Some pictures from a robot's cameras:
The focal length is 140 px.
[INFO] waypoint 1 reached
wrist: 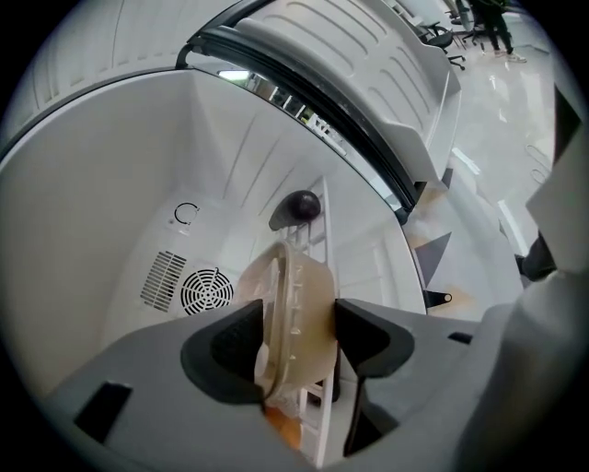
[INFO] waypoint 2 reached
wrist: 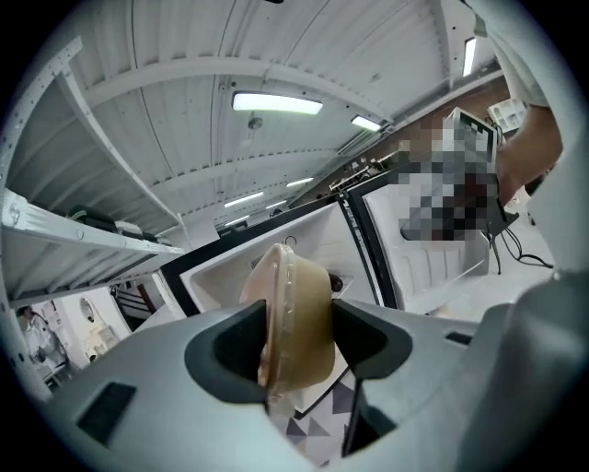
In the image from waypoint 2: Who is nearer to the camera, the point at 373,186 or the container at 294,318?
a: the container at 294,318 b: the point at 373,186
a
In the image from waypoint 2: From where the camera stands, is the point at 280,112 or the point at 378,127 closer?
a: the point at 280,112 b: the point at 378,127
a
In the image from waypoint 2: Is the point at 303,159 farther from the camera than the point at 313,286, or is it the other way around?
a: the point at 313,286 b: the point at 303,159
b
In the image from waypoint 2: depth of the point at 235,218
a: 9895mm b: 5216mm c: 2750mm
b
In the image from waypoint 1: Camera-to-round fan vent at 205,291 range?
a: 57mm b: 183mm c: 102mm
b
